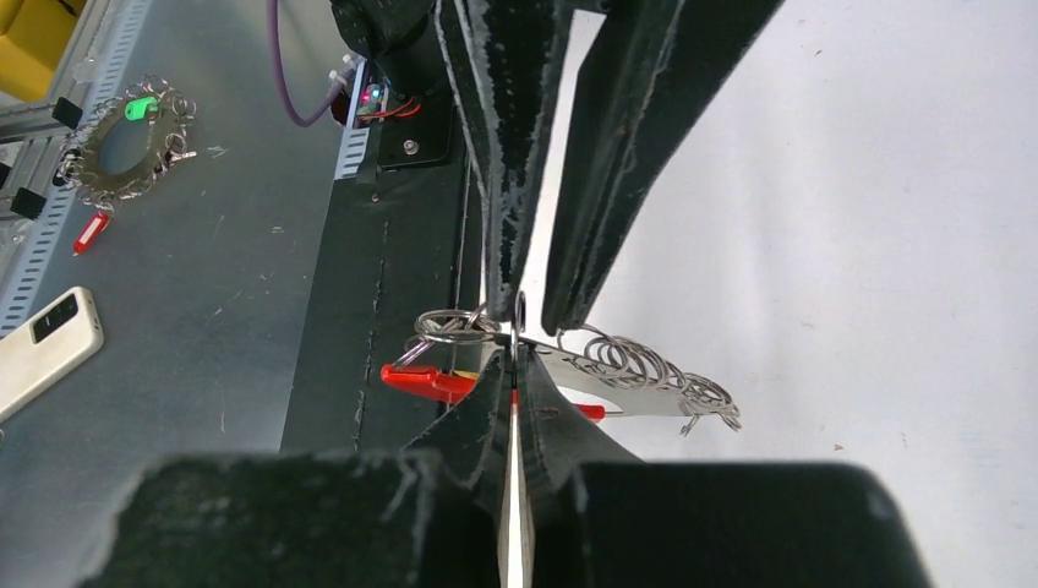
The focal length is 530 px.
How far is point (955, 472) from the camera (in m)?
0.299
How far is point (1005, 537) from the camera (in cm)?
28.4
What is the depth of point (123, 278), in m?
0.521
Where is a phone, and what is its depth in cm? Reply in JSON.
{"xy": [59, 337], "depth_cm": 49.9}
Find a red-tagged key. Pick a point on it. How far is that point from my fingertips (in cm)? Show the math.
Where the fingertips would meet: pixel (515, 362), depth ≈ 14.9 cm
Red-tagged key: pixel (98, 221), depth ≈ 55.5 cm
Ahead = object depth − fingertip depth = 55.5 − 14.9 = 40.6 cm
Right of the fingertips ≈ -44.6 cm
Down from the fingertips ≈ -10.0 cm
Straight-line distance = √(ahead² + right² + down²) = √(40.6² + (-44.6)² + (-10.0)²) = 61.1 cm
